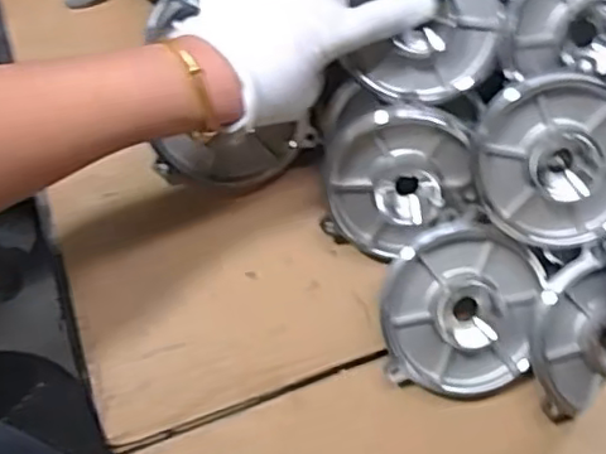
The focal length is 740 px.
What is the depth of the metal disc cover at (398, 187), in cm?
48.7
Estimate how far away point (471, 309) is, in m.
0.48
